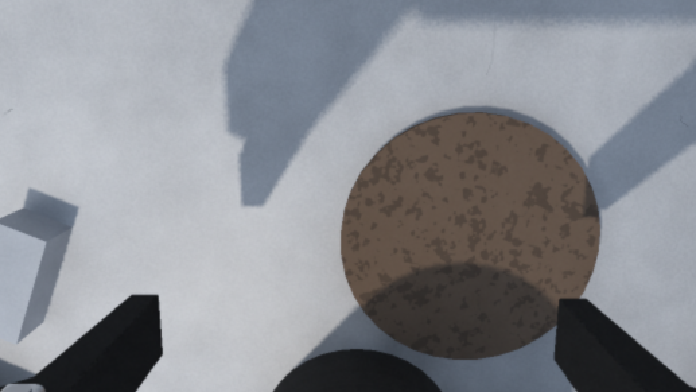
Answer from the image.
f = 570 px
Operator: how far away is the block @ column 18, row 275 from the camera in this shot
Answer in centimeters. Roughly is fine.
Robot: I'd say 19 centimeters.
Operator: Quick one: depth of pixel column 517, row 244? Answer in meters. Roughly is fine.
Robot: Depth: 0.19 meters.
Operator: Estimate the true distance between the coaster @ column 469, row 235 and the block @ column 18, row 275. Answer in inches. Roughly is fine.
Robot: About 6 inches.
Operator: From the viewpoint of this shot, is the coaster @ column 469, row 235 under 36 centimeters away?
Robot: Yes
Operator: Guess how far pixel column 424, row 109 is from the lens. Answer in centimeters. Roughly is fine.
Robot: That's 19 centimeters.
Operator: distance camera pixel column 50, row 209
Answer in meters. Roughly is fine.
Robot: Its depth is about 0.20 meters.
